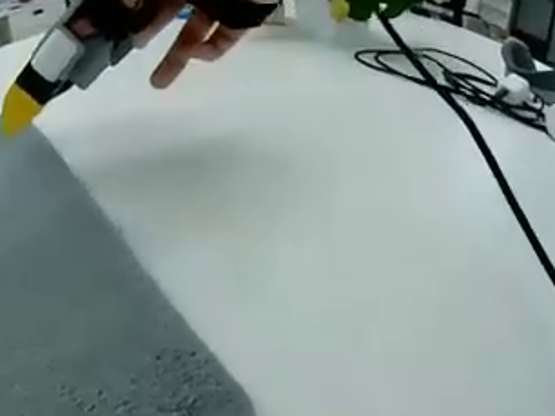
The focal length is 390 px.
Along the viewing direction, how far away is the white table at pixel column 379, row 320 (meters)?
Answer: 0.16
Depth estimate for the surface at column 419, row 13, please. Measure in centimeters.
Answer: 149
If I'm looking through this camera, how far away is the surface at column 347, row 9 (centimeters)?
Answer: 56
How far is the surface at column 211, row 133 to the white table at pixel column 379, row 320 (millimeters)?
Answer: 192
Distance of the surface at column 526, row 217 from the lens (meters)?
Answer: 0.25
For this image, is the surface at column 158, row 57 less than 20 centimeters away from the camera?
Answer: no
